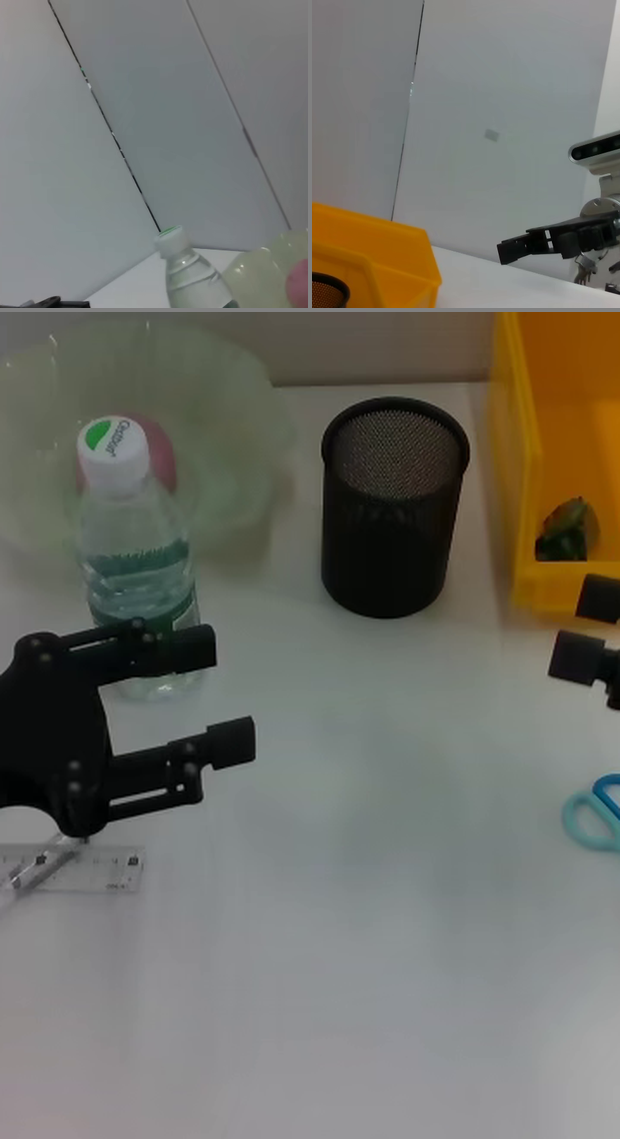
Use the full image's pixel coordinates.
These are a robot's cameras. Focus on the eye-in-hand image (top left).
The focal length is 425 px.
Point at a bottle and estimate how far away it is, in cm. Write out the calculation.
Position in the image: (199, 291)
Edge pixels: (168, 300), (221, 276)
Size in pixels = √((221 − 168)² + (300 − 276)²) = 58 px
True size ≈ 5.4 cm
Depth = focal length × true size ÷ size in pixels = 425 × 5.4 ÷ 58 = 39.6 cm
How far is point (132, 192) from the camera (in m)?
0.986
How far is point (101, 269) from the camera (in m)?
0.940
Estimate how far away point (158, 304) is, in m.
0.711
